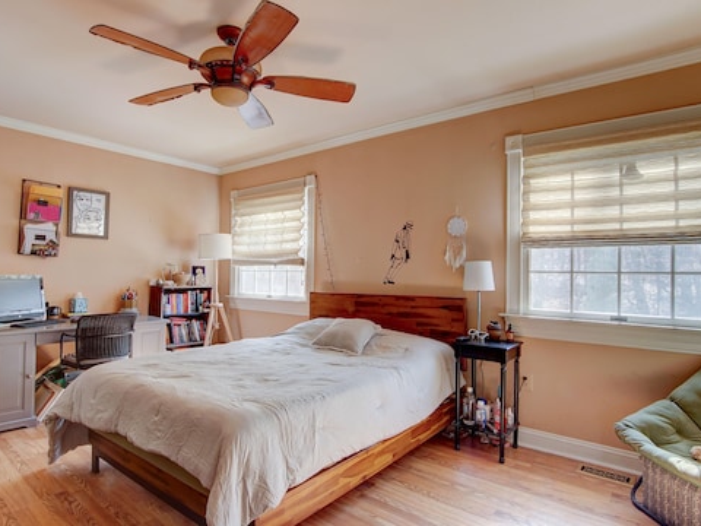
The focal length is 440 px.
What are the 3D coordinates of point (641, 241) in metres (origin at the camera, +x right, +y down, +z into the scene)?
(1.84, -0.13, 2.90)

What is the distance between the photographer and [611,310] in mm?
3048

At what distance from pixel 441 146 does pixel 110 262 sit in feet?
11.5

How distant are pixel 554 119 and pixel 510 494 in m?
2.51

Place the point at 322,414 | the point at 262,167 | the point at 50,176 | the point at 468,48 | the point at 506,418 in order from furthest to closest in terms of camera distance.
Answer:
the point at 262,167 > the point at 50,176 > the point at 506,418 > the point at 468,48 > the point at 322,414

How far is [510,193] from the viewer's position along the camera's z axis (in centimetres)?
335

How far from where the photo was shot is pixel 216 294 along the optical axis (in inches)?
216

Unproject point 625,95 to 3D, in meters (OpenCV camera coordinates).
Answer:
(1.80, -1.10, 2.99)

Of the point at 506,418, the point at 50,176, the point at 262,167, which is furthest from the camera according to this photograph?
the point at 262,167

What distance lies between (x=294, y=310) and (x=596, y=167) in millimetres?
3017

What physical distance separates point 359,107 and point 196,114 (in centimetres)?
139

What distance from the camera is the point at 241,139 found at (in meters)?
4.35

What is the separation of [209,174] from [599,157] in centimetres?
424

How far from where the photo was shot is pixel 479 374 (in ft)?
11.5

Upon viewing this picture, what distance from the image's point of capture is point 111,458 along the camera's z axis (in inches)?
94.8

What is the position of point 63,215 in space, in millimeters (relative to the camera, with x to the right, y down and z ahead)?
(-2802, -463, 4069)

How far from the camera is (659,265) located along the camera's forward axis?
292 centimetres

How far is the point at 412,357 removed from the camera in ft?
10.1

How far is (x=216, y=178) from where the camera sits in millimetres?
5545

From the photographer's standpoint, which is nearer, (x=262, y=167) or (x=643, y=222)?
(x=643, y=222)

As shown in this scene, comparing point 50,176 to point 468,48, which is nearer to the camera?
point 468,48

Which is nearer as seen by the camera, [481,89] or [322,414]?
[322,414]

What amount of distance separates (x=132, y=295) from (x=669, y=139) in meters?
4.74
